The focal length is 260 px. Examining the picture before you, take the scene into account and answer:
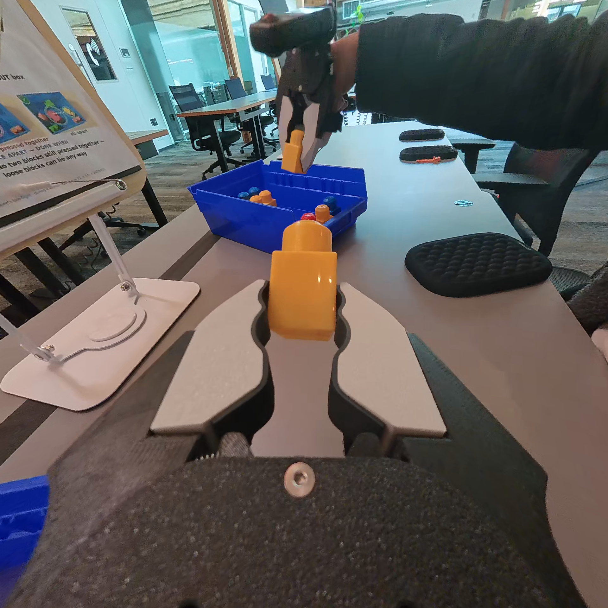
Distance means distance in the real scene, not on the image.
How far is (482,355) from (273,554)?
310 mm

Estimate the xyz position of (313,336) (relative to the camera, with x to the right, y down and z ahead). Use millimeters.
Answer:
(4, 16, 121)

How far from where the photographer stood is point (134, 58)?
466.2 cm

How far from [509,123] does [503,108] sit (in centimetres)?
2.1

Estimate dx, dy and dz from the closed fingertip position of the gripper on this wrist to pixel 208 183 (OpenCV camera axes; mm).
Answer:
(-201, -245, 397)

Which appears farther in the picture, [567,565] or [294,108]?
[294,108]

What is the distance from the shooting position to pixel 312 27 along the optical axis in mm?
306

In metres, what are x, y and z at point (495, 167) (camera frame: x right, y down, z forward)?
(1.970, -1.409, 2.625)

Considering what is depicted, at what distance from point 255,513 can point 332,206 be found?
51.5 centimetres

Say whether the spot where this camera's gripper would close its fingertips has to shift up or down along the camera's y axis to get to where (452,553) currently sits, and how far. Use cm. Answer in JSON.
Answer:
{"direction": "down", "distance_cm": 4.9}

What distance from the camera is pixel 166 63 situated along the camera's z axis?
15.879 ft

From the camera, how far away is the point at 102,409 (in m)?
0.276

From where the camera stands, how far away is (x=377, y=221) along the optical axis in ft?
1.780

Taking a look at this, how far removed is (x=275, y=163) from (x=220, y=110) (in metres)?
2.814

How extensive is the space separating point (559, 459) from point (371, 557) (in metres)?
0.264

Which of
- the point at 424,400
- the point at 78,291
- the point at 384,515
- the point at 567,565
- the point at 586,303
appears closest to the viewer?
the point at 384,515

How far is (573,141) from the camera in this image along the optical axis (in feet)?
1.014

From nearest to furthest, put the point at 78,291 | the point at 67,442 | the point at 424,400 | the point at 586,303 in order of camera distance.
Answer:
the point at 424,400
the point at 67,442
the point at 586,303
the point at 78,291

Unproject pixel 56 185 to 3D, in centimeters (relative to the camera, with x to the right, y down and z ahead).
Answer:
(-26.4, -12.7, 27.3)

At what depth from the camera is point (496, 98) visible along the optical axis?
305mm

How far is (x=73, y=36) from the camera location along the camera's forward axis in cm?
378.9

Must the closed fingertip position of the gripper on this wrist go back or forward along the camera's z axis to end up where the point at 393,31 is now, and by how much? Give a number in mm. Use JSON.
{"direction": "forward", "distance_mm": 185}

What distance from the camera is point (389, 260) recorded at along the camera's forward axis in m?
0.430

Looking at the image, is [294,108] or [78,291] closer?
[294,108]

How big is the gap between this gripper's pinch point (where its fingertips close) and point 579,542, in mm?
247

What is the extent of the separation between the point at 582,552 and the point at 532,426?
0.265ft
